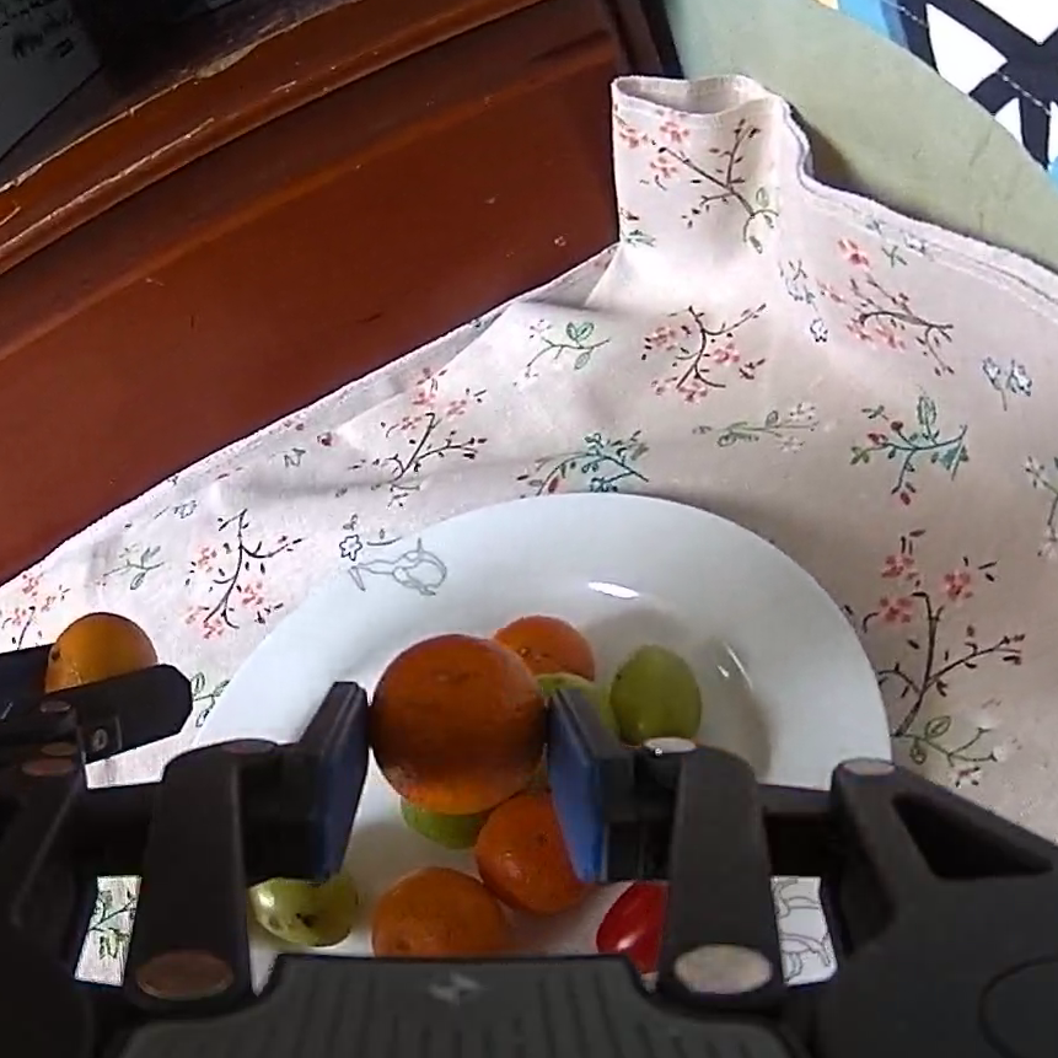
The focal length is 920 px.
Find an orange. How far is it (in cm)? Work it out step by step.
Location: (454, 709)
Opposite edges: (457, 634), (457, 814)
Apparent size = 814 - 634 = 180 px
True size ≈ 2.9 cm
Depth = focal length × true size / apparent size = 920 × 2.9 / 180 = 14.8 cm
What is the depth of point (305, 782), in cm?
9.9
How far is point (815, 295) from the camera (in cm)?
30.2
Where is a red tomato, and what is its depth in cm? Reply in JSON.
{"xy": [632, 932], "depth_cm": 18.0}
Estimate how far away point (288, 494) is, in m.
0.363
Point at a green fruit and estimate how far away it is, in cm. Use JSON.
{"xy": [296, 909], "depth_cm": 20.8}
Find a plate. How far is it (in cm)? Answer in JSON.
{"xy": [638, 572], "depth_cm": 26.8}
